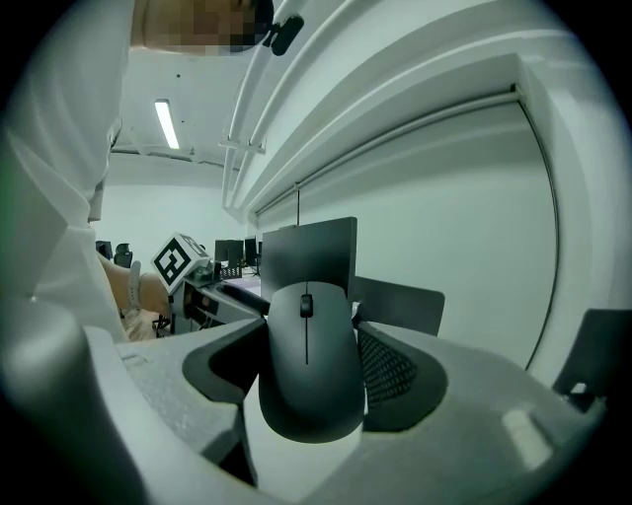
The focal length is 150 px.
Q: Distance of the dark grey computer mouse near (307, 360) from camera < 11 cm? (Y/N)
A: Y
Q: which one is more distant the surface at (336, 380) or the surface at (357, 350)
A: surface at (357, 350)
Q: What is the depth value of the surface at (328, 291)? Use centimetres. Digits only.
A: 10.4
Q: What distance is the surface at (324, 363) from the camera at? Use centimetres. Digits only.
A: 7.0
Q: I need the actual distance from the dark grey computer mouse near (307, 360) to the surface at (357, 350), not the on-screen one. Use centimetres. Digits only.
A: 3.5
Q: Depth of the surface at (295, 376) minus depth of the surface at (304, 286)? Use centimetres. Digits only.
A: -4.2
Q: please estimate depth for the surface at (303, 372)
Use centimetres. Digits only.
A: 6.6
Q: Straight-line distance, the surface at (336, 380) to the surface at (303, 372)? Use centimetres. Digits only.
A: 1.8
